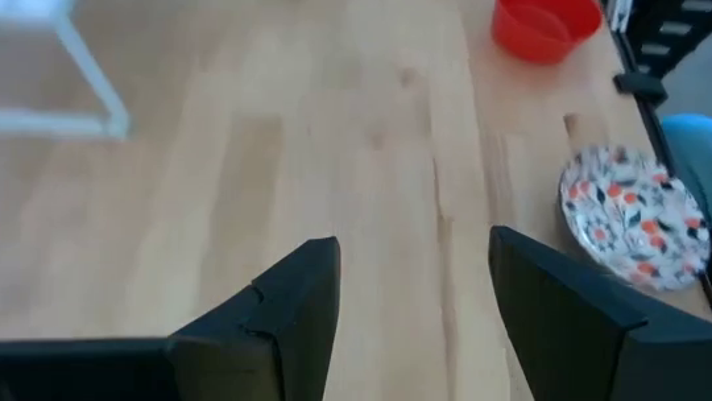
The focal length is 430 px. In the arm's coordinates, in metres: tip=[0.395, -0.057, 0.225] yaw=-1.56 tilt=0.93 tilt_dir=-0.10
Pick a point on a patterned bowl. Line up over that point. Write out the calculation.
Patterned bowl: at (636, 218)
Spot straight below the gripper: (340, 369)
Offset right in the picture ≈ 0.248 m
Offset up in the picture ≈ 0.118 m
Picture right, in the arm's axes = (cos(yaw), sin(yaw)) = (cos(-1.56), sin(-1.56)) = (0.011, -1.000)
Picture up, in the arm's axes = (-sin(yaw), cos(yaw)) = (1.000, 0.011)
Move = offset right × picture right + offset up × picture up = 0.248 × (0.011, -1.000) + 0.118 × (1.000, 0.011) = (0.121, -0.247) m
Goal = tip + move = (0.395, -0.057) + (0.121, -0.247) = (0.516, -0.304) m
Distance to move = √(0.121² + (-0.247)²) = 0.275 m
Lined up to begin with (within 0.02 m)? 0.275 ≥ 0.02, so no
